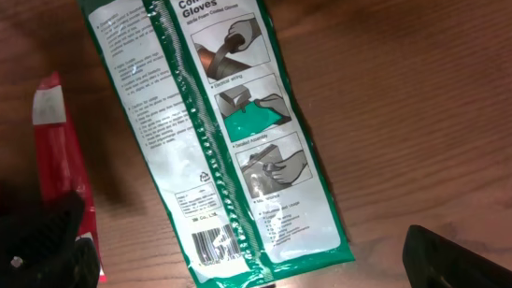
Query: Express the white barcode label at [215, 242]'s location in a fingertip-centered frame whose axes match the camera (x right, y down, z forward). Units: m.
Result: (-0.023, 0.045, 0.158)
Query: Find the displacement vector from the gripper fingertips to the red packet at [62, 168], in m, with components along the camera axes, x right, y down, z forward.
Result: (-0.126, -0.020, 0.116)
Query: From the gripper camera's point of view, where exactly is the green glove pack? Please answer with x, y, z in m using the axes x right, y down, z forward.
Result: (-0.041, -0.073, 0.226)
